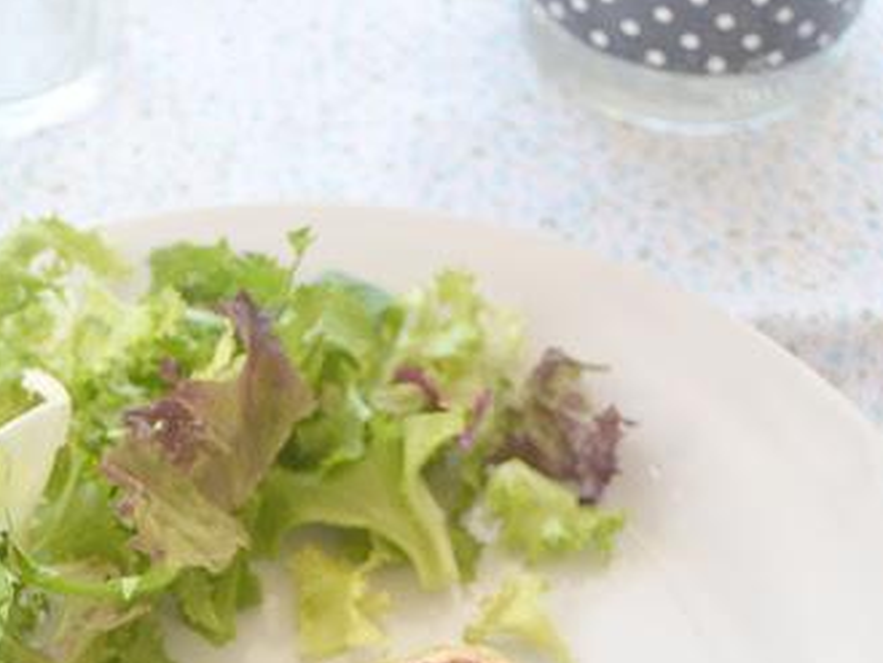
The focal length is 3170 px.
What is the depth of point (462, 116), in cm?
77.6
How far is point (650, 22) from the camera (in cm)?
73.2
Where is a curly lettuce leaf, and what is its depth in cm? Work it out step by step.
Location: (374, 497)
Edges: (258, 508), (433, 495)
Span in the image = √((433 - 258)² + (508 - 495)²) = 175 px
True span ≈ 3.6 cm
Distance from the camera = focal length · true span / span in the image = 3170 · 3.6 / 175 = 65.2 cm
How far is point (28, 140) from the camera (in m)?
0.768
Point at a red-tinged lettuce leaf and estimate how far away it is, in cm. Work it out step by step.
Location: (208, 449)
Edges: (148, 556), (272, 328)
Span in the image = √((272 - 148)² + (556 - 328)²) = 260 px
True span ≈ 5.1 cm
Distance from the camera = focal length · true span / span in the image = 3170 · 5.1 / 260 = 62.2 cm
